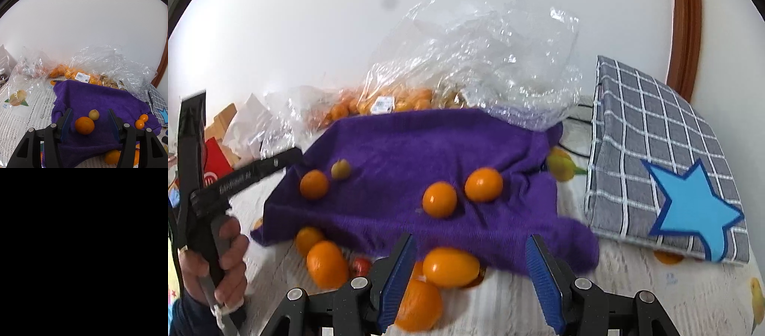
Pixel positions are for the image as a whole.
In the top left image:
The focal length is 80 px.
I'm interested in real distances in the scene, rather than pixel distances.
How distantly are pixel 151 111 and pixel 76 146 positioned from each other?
36.1 cm

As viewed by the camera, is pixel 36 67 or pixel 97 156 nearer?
pixel 97 156

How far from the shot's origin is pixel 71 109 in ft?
0.36

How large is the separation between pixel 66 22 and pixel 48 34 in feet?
0.35

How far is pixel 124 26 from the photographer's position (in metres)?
0.32

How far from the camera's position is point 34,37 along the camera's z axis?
0.31 meters

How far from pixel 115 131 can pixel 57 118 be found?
0.11 m

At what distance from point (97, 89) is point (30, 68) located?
246 mm

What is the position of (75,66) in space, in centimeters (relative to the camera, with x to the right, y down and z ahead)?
(-3.9, -8.0, 34.8)

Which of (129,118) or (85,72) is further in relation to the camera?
(85,72)

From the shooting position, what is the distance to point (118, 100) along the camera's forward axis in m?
0.29

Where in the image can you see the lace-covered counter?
(13,124)

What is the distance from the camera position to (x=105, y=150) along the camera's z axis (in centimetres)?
9.8

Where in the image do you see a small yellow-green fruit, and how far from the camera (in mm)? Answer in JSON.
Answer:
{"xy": [94, 114], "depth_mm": 176}

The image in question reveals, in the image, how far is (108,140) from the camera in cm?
13.9

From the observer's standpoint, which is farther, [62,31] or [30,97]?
[62,31]

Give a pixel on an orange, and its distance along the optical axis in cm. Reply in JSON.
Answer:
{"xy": [85, 125], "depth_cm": 13.9}

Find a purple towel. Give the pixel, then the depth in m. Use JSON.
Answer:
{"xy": [104, 99], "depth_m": 0.275}

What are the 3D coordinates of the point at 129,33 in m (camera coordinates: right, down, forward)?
(0.256, -0.305, 0.346)

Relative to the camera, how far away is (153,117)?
19.7 cm

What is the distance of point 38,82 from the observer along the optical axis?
229 millimetres
